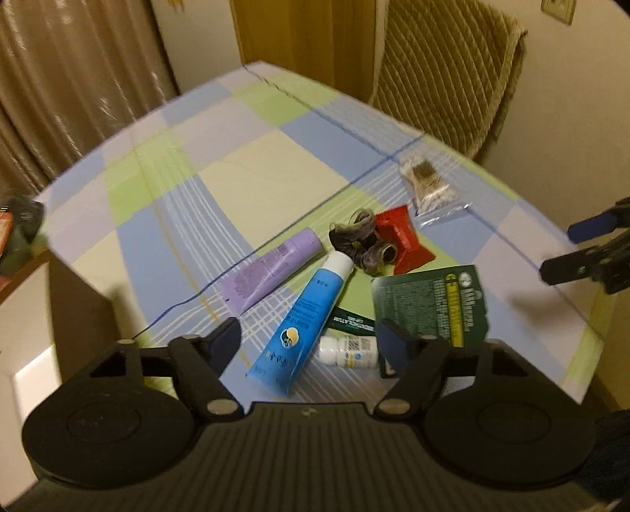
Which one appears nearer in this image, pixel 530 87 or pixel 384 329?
pixel 384 329

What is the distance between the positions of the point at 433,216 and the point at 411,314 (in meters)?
0.142

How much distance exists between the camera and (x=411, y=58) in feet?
2.261

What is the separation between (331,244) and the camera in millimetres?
308

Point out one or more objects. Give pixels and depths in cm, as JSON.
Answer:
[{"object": "blue tube", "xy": [303, 322], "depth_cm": 24.2}, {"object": "small white bottle", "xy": [349, 350], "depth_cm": 22.0}, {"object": "dark green card", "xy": [433, 303], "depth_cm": 23.2}, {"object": "lilac tube", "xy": [272, 271], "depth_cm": 27.5}, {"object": "checked tablecloth", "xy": [244, 173], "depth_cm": 37.9}, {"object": "red packet", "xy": [405, 244], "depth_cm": 26.8}]

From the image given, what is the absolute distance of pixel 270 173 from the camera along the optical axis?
375mm

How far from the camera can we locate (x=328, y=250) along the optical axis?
30.4 centimetres

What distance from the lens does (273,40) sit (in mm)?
610

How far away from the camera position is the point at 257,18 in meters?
0.536

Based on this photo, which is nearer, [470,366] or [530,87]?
[470,366]

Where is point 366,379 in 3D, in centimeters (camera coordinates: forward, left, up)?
(23.0, -4.9, -10.8)

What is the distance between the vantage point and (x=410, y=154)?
1.247 feet

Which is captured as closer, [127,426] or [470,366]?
[127,426]

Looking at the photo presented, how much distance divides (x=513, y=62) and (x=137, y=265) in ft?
2.898

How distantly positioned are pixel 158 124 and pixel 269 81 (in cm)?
24.2

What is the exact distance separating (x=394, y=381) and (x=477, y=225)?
0.206m

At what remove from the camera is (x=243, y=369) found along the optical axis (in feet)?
0.790

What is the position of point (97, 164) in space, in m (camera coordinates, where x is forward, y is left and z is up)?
(0.442, 0.410, 0.168)
